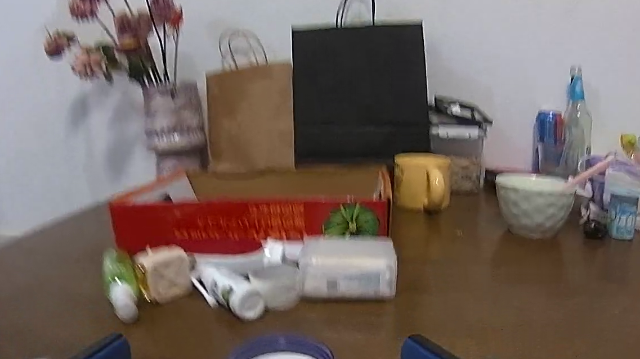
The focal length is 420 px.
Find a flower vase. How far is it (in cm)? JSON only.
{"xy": [174, 116], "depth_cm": 84.1}
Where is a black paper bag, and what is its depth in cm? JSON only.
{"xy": [358, 81], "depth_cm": 72.1}
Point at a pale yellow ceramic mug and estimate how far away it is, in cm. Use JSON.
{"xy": [421, 175], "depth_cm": 60.9}
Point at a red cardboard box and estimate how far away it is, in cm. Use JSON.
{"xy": [199, 212], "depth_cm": 46.2}
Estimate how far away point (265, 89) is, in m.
0.825
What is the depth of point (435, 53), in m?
0.756
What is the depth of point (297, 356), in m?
0.264
